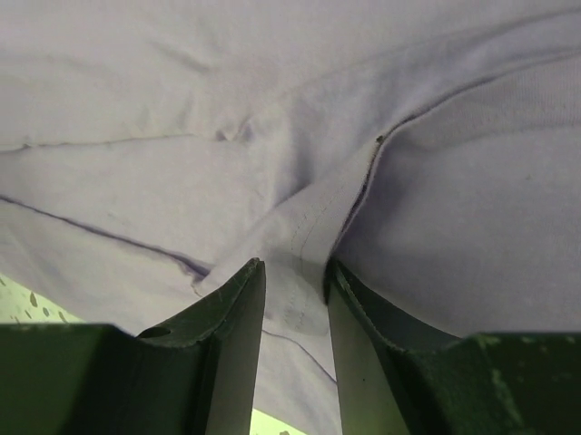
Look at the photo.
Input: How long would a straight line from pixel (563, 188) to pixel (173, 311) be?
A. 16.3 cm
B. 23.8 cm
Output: B
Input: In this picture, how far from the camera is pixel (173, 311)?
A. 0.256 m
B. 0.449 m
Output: A
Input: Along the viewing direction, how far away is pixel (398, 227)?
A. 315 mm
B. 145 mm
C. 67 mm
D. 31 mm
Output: B
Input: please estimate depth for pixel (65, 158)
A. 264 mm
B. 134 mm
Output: A
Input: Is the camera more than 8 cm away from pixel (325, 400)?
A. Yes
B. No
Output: A
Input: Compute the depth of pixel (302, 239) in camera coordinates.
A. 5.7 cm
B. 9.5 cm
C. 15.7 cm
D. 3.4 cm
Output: C
